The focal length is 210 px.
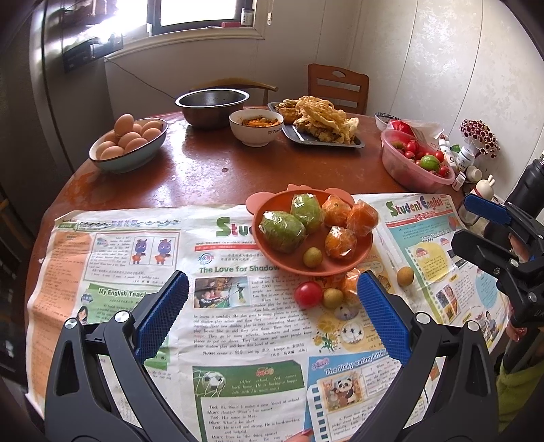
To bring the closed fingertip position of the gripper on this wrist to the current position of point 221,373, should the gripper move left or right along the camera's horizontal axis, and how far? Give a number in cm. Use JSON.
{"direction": "left", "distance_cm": 4.6}

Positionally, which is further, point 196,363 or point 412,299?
point 412,299

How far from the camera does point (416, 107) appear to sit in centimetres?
74.9

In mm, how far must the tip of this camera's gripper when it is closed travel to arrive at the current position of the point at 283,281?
100

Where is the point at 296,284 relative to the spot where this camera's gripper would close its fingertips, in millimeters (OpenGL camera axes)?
(28, -39, -93)

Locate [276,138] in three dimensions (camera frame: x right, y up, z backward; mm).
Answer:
(10, 178, -452)

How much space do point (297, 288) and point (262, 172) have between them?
217 millimetres

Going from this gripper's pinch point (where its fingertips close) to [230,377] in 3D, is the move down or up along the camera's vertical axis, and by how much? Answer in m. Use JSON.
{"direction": "down", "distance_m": 0.111}

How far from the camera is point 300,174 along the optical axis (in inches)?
14.42

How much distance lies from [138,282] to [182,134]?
0.37m

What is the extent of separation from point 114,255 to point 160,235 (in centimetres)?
7.3

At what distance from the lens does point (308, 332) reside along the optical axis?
0.19 m

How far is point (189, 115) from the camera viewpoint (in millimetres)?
416

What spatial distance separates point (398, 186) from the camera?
0.38 m

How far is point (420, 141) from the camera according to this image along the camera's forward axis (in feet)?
1.41

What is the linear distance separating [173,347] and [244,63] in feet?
4.13

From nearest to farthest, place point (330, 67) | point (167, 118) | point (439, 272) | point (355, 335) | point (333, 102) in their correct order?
point (355, 335) < point (439, 272) < point (167, 118) < point (330, 67) < point (333, 102)

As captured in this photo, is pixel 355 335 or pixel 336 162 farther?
pixel 336 162

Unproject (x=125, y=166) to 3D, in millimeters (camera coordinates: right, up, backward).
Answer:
(-266, 93, -305)

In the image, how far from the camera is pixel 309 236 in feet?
0.86

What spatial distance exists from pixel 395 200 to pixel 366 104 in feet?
3.48

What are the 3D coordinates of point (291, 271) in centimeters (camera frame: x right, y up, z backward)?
(2.0, -5.4, -20.6)

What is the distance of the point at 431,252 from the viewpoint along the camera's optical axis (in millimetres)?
270

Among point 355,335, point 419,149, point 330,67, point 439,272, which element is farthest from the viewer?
point 330,67

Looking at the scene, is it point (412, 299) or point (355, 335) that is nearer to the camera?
point (355, 335)

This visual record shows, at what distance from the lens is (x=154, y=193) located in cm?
29.7

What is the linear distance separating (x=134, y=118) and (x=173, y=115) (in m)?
0.68
